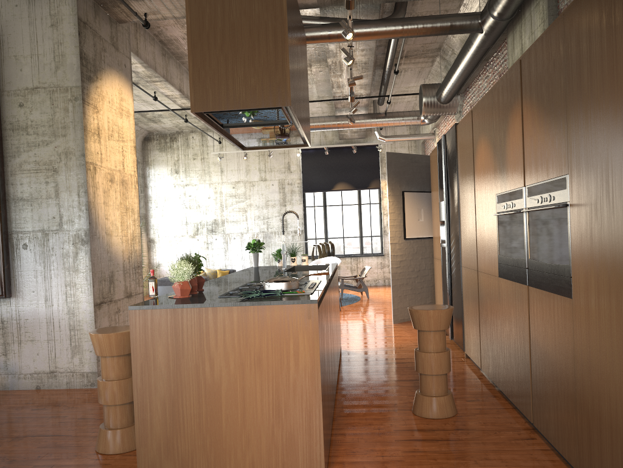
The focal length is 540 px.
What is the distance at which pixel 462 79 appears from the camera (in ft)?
29.9

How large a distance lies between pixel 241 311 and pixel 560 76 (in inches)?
101

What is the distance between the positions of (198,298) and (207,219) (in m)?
14.0

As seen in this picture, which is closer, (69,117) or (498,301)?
(498,301)

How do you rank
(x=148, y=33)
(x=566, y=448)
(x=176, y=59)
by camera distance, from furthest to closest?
(x=176, y=59), (x=148, y=33), (x=566, y=448)

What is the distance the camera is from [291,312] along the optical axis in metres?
3.46

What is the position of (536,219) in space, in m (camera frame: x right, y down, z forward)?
(1.70, -0.24, 4.06)

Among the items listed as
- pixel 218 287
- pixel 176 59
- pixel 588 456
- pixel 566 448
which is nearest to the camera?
pixel 588 456

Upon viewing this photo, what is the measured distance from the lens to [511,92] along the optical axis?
14.9 feet

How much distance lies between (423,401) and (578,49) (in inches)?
121

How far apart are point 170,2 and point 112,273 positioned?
3470 millimetres

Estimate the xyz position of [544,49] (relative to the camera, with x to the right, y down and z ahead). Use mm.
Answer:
(1619, -1402, 3752)

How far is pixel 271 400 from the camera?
3487 millimetres

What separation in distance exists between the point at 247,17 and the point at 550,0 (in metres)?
3.94

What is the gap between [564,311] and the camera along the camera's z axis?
3579mm

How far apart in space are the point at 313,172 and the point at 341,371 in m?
11.3

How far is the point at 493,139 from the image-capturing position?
5.17 metres

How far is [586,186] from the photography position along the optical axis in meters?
3.17

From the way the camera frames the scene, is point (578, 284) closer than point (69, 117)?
Yes

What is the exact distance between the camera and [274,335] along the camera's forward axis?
11.4 feet

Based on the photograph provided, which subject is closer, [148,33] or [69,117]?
[69,117]

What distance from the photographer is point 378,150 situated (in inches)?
630

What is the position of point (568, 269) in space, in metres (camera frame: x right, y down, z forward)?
(1.66, 0.11, 3.49)
